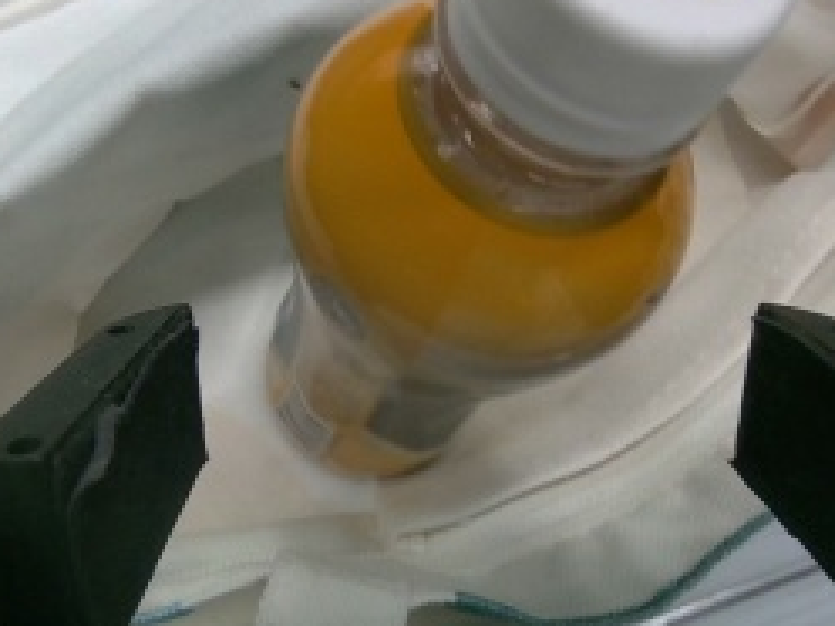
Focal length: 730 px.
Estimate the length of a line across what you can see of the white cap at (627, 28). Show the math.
Real size ≈ 3.1 cm
Edge pixels: (442, 28), (776, 28)
Size in pixels = 776 − 442 = 334 px
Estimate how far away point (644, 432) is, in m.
0.168
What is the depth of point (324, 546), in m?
0.164
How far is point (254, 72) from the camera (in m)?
0.153
